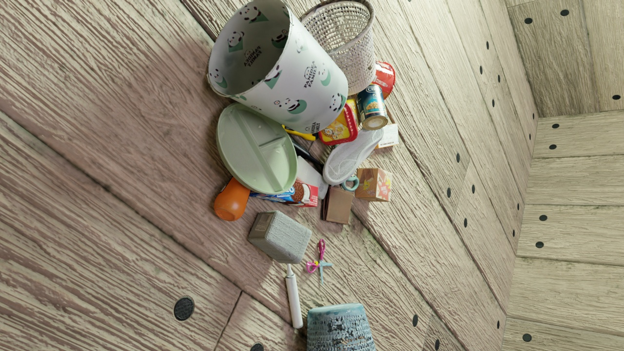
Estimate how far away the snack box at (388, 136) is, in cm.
153.2
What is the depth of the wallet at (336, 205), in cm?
130.2
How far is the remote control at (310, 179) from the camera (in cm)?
120.9
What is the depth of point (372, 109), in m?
1.232
